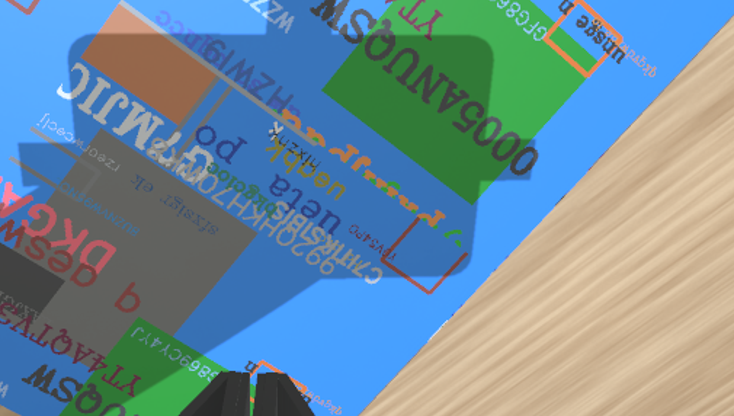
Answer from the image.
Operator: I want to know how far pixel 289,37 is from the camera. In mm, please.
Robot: 202
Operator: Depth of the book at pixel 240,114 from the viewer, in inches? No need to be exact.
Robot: 8
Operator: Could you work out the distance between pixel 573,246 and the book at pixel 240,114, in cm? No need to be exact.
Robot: 11
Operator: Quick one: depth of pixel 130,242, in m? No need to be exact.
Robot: 0.22
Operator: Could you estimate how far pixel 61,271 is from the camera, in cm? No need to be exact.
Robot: 22
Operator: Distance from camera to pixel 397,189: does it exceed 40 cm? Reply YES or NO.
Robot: NO.
